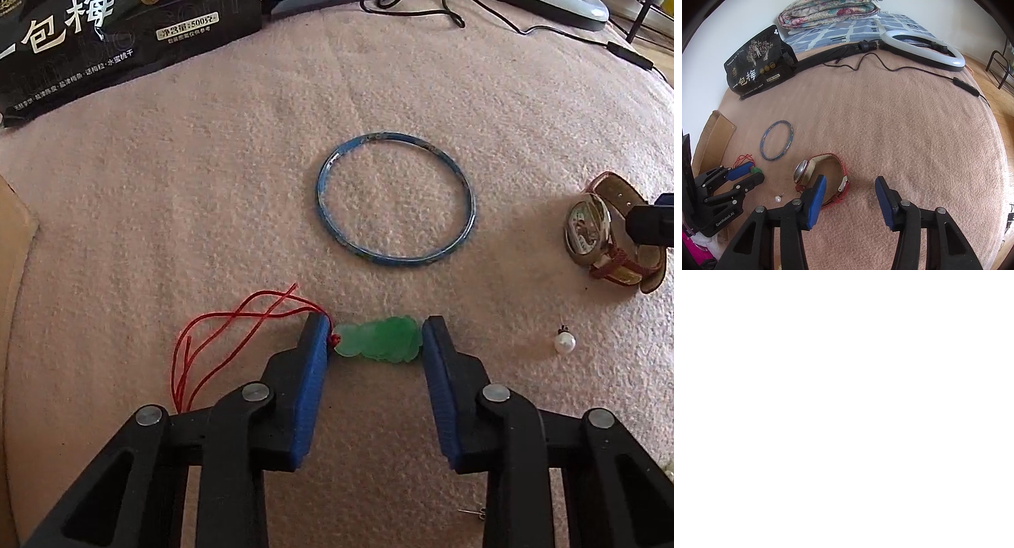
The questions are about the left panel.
Is the camera closer to point (242,60) than to the pearl earring seen at (564,343)?

no

Tell me the distance from the viewpoint to the watch seen at (587,232). Give it in mm. Leave out the unit.

129

In the actual world, the pearl earring seen at (564,343) is how far from the watch seen at (587,232)? Give it in mm. Leave out the unit.

52

Is distance camera to the pink blanket seen at (197,194) smaller than 60 mm?

no

What's the range from the camera to the green jade pendant seen at (380,341)? Give it in mm. Leave out the unit.

118

quick check: point (521,143) or point (664,247) closer to cam?

point (664,247)

